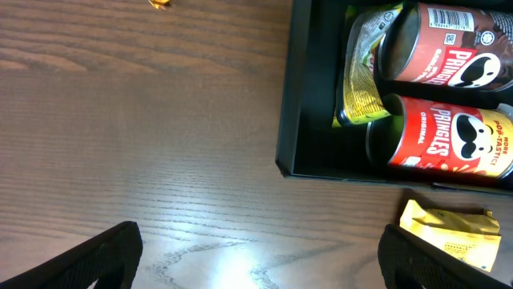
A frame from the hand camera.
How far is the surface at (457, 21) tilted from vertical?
74 degrees.
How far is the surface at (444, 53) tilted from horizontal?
26 degrees.
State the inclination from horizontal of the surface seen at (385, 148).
83 degrees.
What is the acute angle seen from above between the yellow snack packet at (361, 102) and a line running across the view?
83 degrees.
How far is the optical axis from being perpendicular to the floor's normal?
86 degrees.
